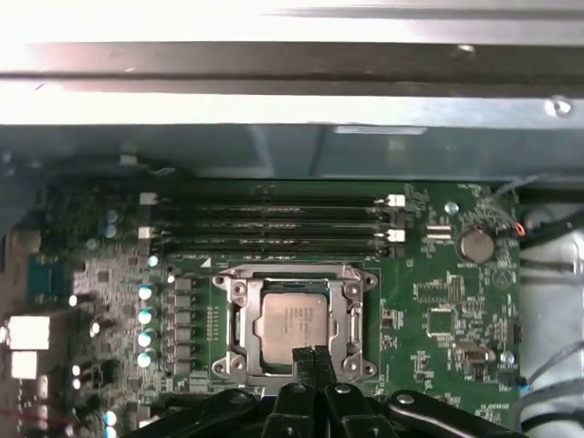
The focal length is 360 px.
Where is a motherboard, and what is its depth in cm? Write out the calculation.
Pixel: (197, 280)
Edge pixels: (77, 309), (517, 293)
Span in pixels = sqrt((517 - 77)^2 + (309 - 293)^2) = 440 px
True span ≈ 28.0 cm
Depth = focal length * true span / span in pixels = 360 * 28.0 / 440 = 22.9 cm
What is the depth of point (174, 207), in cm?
22.7
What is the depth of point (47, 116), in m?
0.081
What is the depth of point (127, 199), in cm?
23.0
